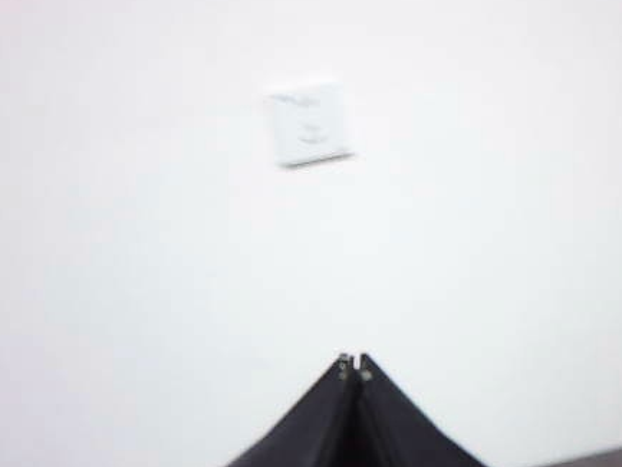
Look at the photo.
Please tell me the depth of the socket seen at (311, 122) as seen from the camera. (Unit: meters)
Looking through the camera, the socket seen at (311, 122) is about 0.823m away.
If I'm looking through this camera, how far away is the point at (470, 135)? (Unit: meters)
The point at (470, 135) sits 0.831m from the camera.
need distance the socket seen at (311, 122) to the point at (496, 306)
(Unit: meters)
distance from the socket seen at (311, 122) to the point at (496, 306) is roughly 0.344m
dist the point at (344, 345) to the point at (614, 119)? (Unit: meters)
The direct distance between the point at (344, 345) and the point at (614, 119) works out to 0.461m.
Let me know the depth of the point at (344, 345). (Unit: meters)
In camera coordinates, the point at (344, 345) has a depth of 0.853m.
